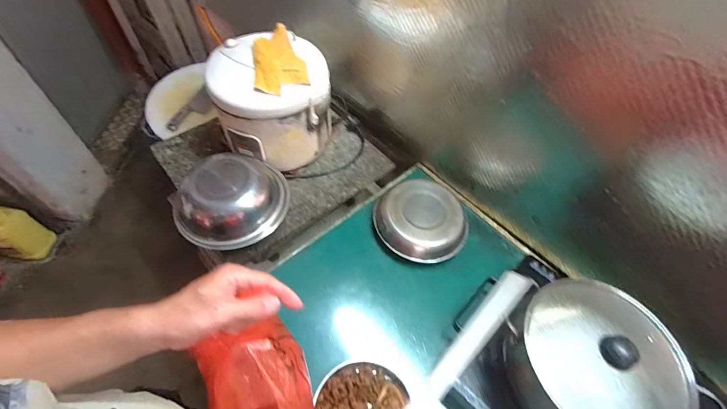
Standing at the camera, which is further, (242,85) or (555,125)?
(555,125)

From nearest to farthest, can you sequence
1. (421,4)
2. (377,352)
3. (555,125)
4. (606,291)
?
(606,291) < (377,352) < (421,4) < (555,125)

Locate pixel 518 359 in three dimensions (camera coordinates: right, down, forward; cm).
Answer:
(24.3, 24.4, 54.7)

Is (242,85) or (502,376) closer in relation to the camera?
(502,376)

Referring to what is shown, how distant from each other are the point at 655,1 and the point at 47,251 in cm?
214.1

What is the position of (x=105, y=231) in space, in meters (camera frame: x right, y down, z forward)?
(-1.219, 0.126, 1.645)

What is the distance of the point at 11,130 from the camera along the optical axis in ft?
4.452

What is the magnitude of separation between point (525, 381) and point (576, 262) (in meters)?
0.356

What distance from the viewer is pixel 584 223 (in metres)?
0.751

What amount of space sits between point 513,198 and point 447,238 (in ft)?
0.718

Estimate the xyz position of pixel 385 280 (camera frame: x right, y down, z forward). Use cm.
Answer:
(4.5, 15.6, 72.0)

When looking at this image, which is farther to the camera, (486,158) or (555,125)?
(486,158)

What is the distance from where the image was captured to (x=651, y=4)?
17.40 inches

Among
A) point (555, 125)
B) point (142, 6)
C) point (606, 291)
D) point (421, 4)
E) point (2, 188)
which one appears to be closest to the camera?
point (606, 291)

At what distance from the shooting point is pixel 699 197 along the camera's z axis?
20.28 inches

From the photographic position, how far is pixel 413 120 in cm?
93.6

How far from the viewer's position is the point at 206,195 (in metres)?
0.662

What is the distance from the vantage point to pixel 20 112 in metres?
1.333

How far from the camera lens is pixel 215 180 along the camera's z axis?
0.678m

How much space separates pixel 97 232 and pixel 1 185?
14.81 inches

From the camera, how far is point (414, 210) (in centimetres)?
74.3

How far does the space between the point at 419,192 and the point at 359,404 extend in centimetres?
42.4

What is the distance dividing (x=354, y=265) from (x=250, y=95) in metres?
0.397
